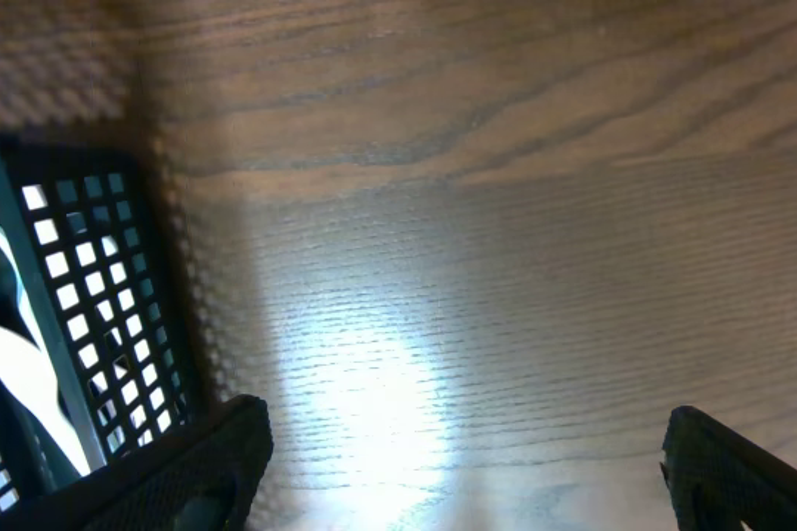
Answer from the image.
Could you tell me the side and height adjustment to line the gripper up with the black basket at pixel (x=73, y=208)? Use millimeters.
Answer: 148mm to the left, then 16mm up
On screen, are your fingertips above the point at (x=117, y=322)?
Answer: no
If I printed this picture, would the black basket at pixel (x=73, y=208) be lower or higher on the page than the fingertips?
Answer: higher
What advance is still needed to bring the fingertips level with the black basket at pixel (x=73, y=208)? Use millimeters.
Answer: 98mm
